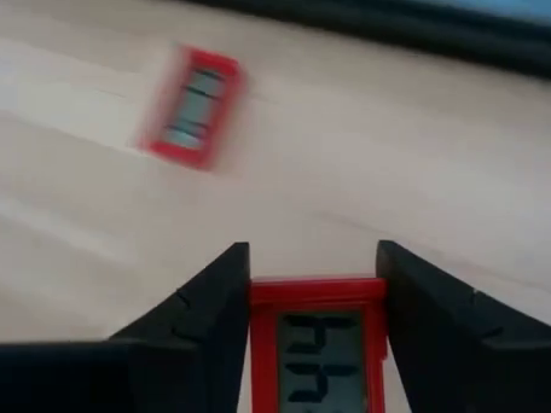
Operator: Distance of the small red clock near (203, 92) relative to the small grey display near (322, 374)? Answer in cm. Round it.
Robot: 19
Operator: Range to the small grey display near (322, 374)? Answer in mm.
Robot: 94
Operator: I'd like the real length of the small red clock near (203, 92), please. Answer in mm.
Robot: 72
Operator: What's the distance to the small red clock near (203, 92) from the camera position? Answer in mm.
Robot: 240
